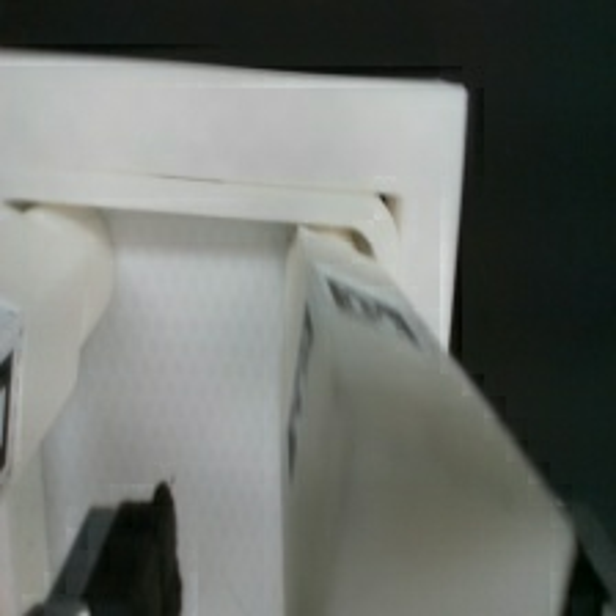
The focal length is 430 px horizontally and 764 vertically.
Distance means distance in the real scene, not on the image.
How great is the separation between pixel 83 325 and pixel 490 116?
0.162m

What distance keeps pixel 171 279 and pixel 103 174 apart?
0.134ft

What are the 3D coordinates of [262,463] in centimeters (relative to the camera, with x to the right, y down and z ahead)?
(-2.3, 4.1, 19.8)

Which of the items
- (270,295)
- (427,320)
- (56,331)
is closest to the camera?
(56,331)

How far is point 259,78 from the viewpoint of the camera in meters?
0.144

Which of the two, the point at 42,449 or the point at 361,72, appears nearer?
the point at 361,72

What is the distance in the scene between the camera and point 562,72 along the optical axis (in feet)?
0.568

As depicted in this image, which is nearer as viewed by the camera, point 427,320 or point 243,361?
point 427,320

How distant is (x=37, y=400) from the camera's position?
130mm

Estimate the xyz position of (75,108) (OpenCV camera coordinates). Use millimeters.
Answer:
(-78, -36, 143)

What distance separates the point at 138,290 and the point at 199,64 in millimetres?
58

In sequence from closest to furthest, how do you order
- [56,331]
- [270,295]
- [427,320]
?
[56,331] → [427,320] → [270,295]

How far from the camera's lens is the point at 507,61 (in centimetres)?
17.2

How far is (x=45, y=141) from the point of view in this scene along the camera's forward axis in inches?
5.72

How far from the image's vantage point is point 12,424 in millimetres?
119

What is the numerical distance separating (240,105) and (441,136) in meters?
0.068

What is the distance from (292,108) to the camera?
146 mm

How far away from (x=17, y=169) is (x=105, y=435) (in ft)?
0.246

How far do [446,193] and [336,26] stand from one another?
0.056m

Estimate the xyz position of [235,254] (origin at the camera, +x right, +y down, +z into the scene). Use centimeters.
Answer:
(-3.2, -1.1, 18.1)

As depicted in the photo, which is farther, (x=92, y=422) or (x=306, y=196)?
(x=92, y=422)

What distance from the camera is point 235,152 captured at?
0.148 meters

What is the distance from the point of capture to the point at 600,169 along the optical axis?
180 millimetres
